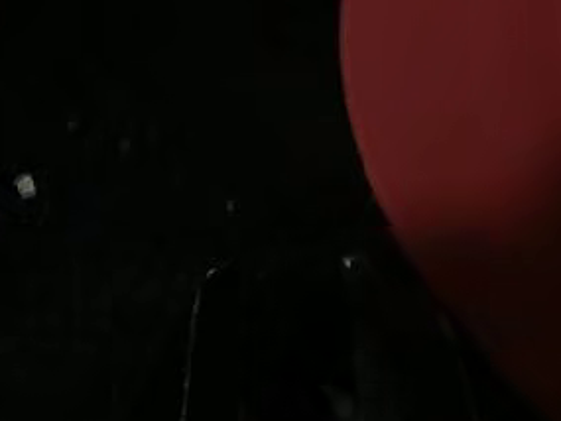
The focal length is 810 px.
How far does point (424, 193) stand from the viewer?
10.4 cm

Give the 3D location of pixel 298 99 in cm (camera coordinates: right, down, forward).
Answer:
(0.3, -2.0, 14.5)

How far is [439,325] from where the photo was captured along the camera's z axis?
0.287 ft

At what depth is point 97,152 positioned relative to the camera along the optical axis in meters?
0.151

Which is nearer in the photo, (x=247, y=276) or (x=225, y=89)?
(x=247, y=276)

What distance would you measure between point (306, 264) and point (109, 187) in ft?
0.168

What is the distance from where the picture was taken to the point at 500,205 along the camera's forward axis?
0.105m

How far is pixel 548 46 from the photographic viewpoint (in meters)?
0.122

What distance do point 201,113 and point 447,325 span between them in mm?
76

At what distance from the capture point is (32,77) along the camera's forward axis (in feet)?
0.554

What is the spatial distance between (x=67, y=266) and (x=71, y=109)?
38 mm

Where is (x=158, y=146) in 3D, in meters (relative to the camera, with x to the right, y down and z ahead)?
(-0.023, -0.012, 0.147)

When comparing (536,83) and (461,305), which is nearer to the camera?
(461,305)

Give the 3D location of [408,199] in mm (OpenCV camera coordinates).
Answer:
(16, -1, 104)

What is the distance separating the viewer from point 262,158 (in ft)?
0.454

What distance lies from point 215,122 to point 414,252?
0.061 m

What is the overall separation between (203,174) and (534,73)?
0.057 m

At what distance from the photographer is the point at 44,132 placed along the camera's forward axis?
6.22 inches

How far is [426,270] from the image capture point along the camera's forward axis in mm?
95

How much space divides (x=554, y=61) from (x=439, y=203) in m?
0.034
